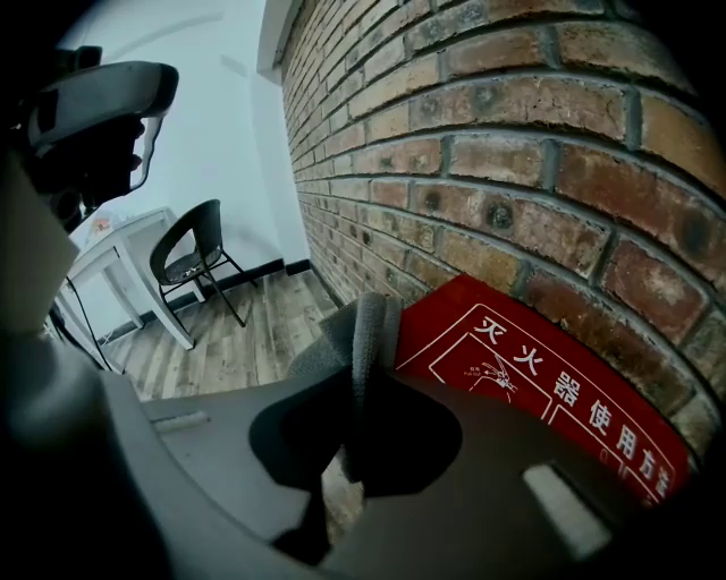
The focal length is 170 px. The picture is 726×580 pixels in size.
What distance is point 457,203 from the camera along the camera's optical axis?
0.606 feet

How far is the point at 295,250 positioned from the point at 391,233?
1.083 meters

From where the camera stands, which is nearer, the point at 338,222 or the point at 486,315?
the point at 486,315

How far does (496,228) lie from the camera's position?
15.4 cm

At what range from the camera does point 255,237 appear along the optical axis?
1156mm

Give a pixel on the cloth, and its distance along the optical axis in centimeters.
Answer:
(357,334), 9.7 centimeters

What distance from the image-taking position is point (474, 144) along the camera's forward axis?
0.437 ft

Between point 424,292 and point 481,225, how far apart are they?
0.157 meters

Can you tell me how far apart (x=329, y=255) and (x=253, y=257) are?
2.767ft

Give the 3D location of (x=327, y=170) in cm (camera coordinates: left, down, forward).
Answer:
(11.2, -36.3, 48.1)

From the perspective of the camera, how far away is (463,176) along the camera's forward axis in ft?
0.535

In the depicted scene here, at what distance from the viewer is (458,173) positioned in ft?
0.546

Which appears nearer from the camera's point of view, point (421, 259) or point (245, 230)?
point (421, 259)

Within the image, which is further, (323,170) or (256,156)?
(256,156)

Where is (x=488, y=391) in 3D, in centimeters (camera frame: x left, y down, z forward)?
(-8.2, 7.0, 8.6)

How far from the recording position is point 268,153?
82.7 cm

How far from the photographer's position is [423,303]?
0.159 metres

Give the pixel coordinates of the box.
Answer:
(533, 375)

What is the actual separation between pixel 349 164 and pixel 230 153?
1077 mm
